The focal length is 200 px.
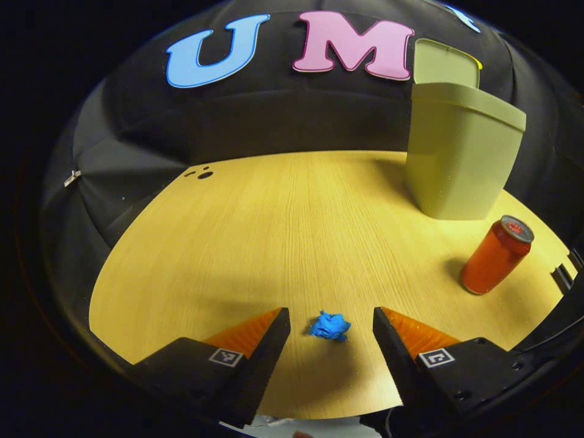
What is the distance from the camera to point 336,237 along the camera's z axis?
0.29 metres

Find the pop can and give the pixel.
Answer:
[496, 254]

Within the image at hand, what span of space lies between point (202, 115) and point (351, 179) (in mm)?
513

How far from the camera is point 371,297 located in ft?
0.64

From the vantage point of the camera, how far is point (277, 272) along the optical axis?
24.5 centimetres

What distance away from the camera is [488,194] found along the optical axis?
0.23 metres

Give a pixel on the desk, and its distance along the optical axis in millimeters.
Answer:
[278,231], 315 millimeters

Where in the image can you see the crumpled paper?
[330, 326]

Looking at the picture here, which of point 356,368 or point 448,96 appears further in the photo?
point 448,96

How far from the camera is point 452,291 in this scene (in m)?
0.17

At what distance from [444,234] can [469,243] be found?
0.05 m

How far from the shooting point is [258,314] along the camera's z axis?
197mm

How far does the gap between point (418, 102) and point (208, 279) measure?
50.9 centimetres

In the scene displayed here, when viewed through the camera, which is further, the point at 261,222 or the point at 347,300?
the point at 261,222

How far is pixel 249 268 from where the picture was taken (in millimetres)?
256

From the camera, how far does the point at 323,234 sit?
0.30m

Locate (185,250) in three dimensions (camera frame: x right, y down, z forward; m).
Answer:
(-0.188, 0.058, 0.298)

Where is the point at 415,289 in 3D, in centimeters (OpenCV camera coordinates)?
(14.9, 10.1, 19.0)

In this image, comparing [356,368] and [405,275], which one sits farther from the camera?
[405,275]

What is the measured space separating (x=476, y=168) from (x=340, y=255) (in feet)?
0.95
